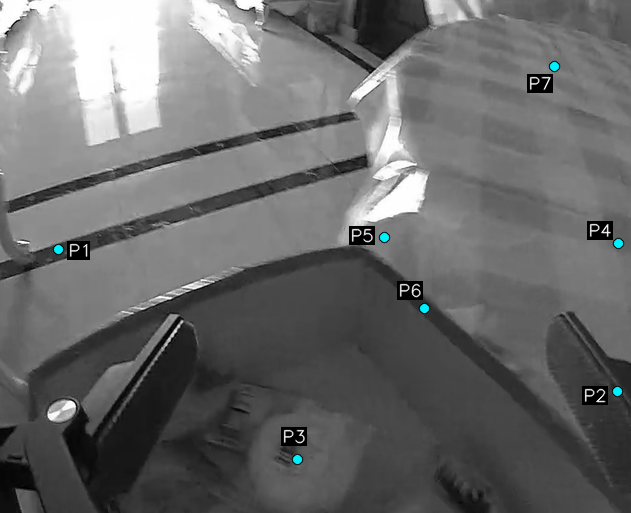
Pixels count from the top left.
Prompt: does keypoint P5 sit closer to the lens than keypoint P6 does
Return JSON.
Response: {"estimate": false}

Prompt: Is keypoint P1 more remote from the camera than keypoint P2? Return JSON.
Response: {"estimate": true}

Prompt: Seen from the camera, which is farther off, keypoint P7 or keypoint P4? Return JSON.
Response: {"estimate": "keypoint P7"}

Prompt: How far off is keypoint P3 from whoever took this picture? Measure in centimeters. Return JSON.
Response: {"estimate_cm": 24.8}

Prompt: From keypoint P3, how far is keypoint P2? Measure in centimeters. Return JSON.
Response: {"estimate_cm": 21.5}

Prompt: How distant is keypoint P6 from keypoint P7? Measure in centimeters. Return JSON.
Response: {"estimate_cm": 55.8}

